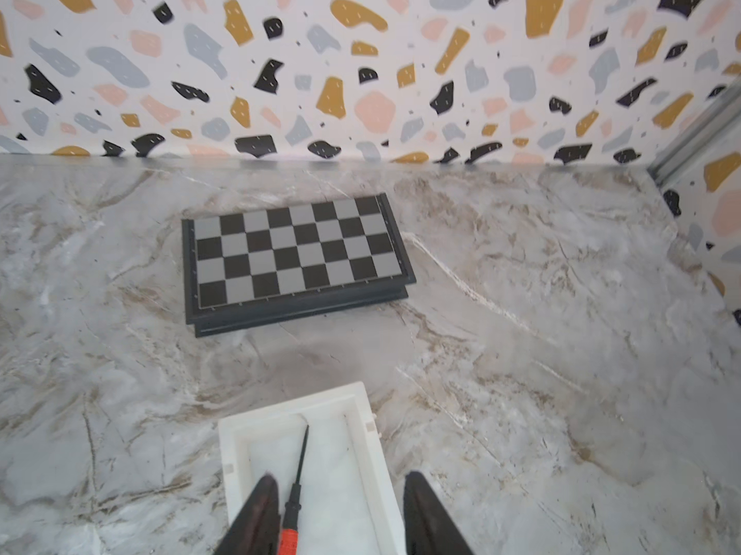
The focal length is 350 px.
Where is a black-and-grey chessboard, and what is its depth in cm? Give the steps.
Pixel: (292, 262)
Endpoints: (185, 279), (403, 246)
Size in pixels = √((403 - 185)² + (279 - 246)²) = 220 px
True size ≈ 24.2 cm
Depth = focal length × true size / size in pixels = 350 × 24.2 / 220 = 38.5 cm
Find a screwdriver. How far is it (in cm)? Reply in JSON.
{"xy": [289, 526], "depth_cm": 29.4}
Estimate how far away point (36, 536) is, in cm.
29.2
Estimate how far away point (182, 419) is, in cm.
34.0
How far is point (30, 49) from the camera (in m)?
0.381
